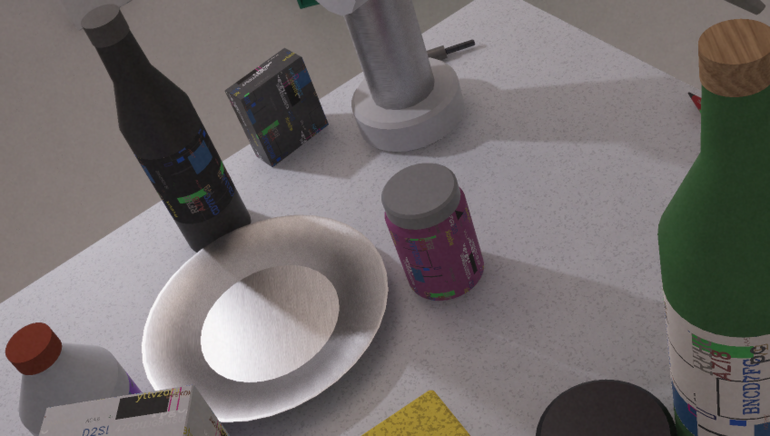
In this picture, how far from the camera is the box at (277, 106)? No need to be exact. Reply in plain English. Looks like 87 centimeters.
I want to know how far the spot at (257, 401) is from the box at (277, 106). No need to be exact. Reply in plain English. Straight line: 29 centimeters.
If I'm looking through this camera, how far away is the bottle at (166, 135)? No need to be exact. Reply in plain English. It's about 74 centimeters away.
